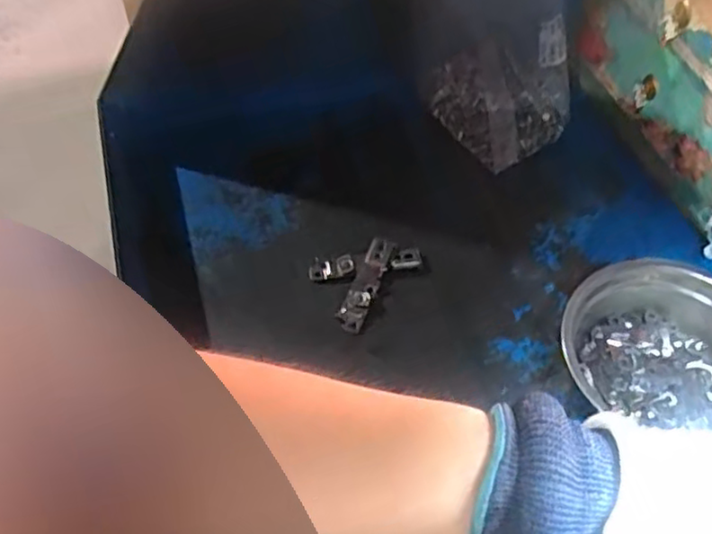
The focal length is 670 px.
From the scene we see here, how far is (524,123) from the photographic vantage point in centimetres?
61.8

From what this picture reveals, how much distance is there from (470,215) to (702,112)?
0.190 metres

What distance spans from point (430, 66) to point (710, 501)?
1.641 ft

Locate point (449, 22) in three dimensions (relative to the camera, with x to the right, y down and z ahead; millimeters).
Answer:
(78, -202, 585)

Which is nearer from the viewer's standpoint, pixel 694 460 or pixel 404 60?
pixel 694 460

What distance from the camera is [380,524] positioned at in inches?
8.43

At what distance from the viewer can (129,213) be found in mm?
545

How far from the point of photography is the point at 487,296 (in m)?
0.516

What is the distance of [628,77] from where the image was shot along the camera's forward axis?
60.6 centimetres

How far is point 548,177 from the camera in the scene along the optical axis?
0.589 m

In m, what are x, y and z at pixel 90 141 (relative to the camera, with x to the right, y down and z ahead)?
(-0.539, -0.250, 1.395)

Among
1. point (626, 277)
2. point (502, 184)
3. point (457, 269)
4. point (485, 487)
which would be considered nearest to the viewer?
point (485, 487)

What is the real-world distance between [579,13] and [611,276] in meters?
0.296

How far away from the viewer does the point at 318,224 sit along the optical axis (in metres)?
0.555

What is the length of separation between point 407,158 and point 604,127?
7.06 inches

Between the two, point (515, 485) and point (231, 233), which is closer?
point (515, 485)

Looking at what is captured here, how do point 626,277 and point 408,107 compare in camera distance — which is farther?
point 408,107

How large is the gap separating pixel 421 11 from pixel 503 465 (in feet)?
1.446

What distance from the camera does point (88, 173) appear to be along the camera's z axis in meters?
1.421

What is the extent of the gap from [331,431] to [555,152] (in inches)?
17.83

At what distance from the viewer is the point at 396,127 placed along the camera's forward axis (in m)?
0.618

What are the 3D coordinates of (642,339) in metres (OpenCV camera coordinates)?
(0.203, 0.052, 0.474)

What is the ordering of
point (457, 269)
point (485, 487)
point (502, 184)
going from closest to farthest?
point (485, 487) < point (457, 269) < point (502, 184)
